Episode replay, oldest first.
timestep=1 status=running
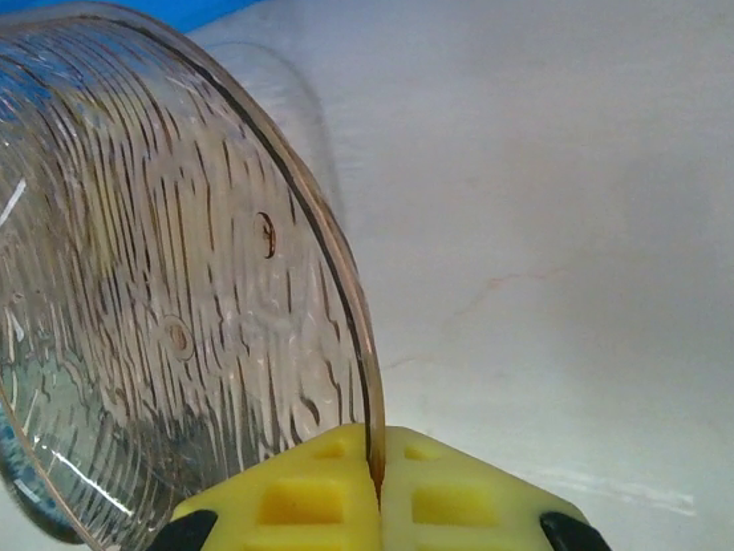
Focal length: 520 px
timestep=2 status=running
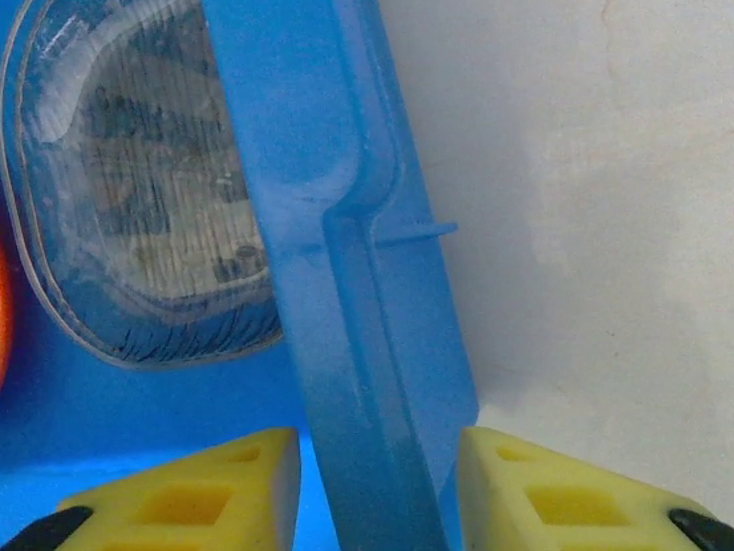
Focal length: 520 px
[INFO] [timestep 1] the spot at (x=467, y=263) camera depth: 8.5 inches.
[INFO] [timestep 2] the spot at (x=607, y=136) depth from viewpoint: 5.5 inches.
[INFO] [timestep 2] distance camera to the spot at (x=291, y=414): 7.4 inches.
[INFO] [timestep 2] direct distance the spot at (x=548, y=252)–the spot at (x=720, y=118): 2.1 inches.
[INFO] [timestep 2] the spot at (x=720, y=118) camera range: 5.1 inches.
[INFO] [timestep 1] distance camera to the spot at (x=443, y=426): 9.2 inches.
